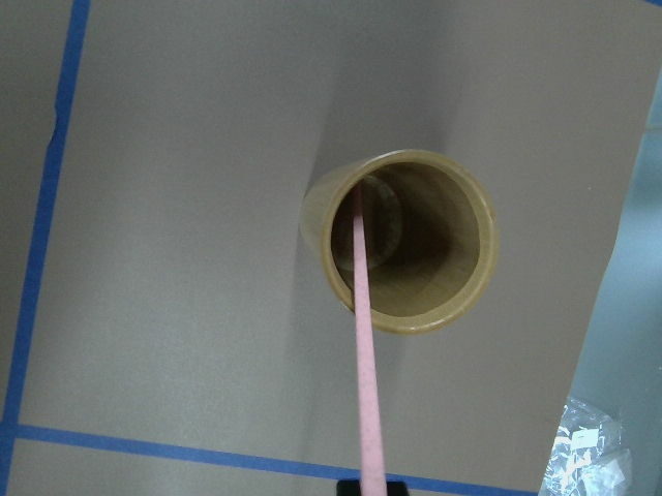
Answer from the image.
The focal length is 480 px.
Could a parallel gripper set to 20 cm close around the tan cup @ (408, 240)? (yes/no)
yes
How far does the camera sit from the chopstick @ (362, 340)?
17.6 cm
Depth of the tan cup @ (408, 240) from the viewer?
31.2 cm
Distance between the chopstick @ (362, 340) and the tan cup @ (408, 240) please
14.6 cm
